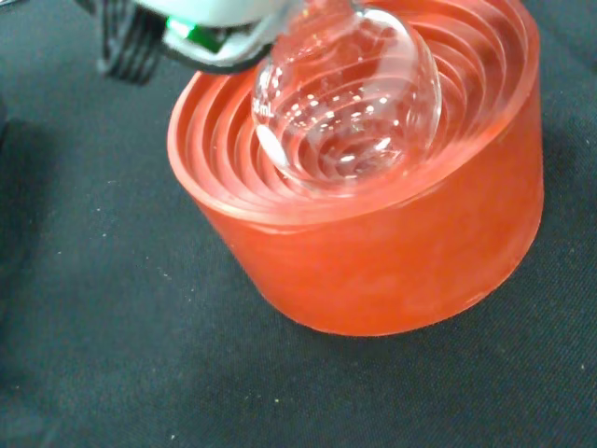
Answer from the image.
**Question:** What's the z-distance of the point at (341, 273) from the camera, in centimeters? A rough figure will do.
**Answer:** Approximately 13 centimeters.

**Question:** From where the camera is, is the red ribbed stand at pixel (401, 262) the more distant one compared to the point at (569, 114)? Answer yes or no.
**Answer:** No

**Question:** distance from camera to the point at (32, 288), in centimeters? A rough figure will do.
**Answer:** Maybe 21 centimeters.

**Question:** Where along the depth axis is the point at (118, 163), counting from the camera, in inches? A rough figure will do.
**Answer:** The point at (118, 163) sits about 10 inches away.

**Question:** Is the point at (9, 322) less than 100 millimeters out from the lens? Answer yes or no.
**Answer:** No

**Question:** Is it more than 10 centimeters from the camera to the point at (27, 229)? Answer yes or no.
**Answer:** Yes

